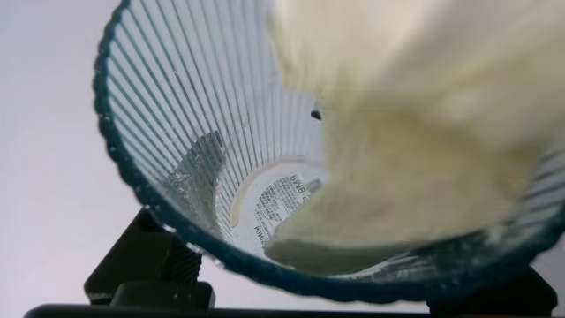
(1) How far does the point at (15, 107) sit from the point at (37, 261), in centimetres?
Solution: 19.8 cm
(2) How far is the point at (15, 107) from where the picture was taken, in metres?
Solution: 0.363 m
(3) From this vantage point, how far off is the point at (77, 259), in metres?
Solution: 0.343 m
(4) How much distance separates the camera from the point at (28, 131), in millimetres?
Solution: 360 mm
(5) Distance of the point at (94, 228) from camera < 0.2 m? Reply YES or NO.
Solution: NO
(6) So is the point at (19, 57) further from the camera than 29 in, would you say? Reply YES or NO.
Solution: NO
